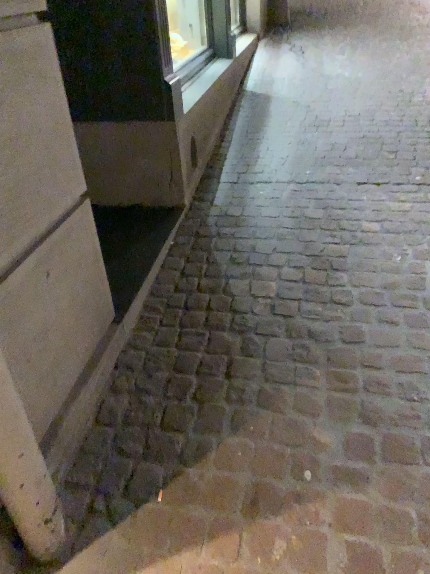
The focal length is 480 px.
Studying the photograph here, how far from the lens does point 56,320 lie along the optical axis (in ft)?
4.31

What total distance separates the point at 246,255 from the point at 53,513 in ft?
4.52

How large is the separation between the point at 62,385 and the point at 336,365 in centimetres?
89

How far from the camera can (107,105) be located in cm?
237

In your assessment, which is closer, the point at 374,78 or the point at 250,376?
the point at 250,376

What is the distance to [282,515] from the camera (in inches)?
47.9

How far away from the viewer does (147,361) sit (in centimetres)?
169

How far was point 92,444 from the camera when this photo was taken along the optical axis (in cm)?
142

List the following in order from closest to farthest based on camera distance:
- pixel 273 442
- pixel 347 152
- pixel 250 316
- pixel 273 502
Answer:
pixel 273 502 → pixel 273 442 → pixel 250 316 → pixel 347 152

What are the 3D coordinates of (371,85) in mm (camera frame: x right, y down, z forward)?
(1404, -1739, 4230)

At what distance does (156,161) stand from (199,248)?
54 centimetres

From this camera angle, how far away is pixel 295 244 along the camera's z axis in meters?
2.25

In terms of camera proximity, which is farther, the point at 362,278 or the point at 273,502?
the point at 362,278

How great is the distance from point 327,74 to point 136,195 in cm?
296

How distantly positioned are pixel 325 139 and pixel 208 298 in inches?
73.7

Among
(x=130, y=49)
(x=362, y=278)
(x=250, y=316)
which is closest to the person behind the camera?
(x=250, y=316)

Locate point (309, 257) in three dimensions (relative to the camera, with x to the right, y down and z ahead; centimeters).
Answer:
(43, -10, 215)

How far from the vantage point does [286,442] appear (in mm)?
1393

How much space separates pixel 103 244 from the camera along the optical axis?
2264 mm

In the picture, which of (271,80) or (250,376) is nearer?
(250,376)

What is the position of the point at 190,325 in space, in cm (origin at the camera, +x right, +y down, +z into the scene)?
(-9, 17, 183)

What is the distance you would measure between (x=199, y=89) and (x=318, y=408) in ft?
8.24

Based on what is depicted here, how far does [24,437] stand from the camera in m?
0.96
